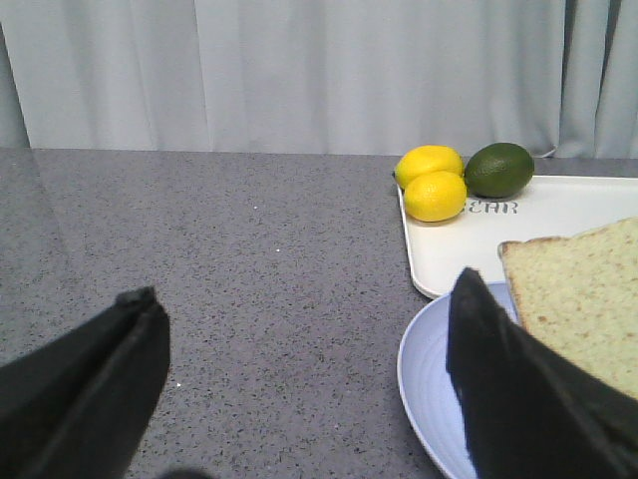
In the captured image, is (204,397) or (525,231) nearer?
(204,397)

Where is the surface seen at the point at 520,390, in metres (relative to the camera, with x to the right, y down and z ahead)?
(0.034, 0.029, 0.083)

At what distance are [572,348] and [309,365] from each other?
0.628 feet

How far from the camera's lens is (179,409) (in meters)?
0.345

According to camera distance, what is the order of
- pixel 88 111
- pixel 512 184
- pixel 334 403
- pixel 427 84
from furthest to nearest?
pixel 88 111, pixel 427 84, pixel 512 184, pixel 334 403

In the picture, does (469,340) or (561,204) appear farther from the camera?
(561,204)

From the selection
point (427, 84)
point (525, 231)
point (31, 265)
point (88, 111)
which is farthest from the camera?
point (88, 111)

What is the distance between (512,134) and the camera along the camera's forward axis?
29.17 inches

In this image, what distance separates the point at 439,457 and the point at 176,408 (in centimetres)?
18.1

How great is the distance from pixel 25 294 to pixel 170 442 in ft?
0.786

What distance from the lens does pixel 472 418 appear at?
0.099 meters

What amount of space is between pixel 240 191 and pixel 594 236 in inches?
17.94

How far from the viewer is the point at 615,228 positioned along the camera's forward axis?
287 millimetres

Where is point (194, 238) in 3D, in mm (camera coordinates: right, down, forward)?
(-140, 23, 549)

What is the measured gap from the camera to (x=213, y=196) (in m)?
0.642

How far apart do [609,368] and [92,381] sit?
0.253 meters

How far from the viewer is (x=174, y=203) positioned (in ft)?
2.052

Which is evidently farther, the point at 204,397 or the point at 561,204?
the point at 561,204

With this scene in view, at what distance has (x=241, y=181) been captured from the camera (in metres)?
0.685

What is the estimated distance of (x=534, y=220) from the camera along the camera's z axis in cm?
57.6

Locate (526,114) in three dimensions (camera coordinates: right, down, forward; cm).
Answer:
(30.5, -15.2, 72.5)

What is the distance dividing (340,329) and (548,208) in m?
0.340

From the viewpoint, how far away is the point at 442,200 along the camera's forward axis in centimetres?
54.2
